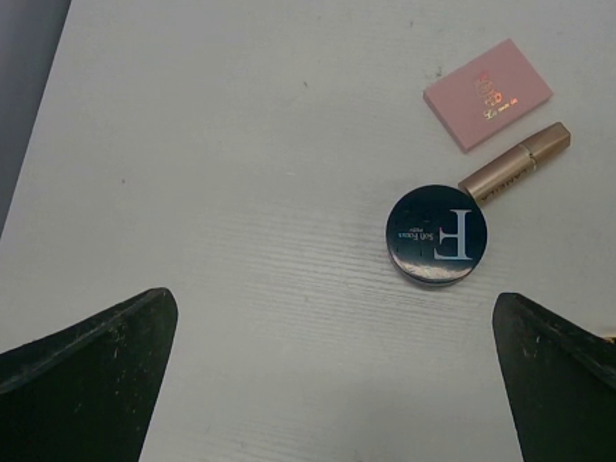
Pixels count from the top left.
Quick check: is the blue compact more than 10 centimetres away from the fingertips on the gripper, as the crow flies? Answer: Yes.
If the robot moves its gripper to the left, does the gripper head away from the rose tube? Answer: Yes.
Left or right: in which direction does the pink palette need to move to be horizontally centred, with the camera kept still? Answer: Left.
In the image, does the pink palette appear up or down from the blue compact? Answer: Up.
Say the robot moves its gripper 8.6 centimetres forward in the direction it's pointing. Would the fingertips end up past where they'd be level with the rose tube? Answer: No.
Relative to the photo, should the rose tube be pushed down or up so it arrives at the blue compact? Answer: Down.
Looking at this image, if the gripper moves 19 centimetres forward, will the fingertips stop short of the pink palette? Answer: Yes.
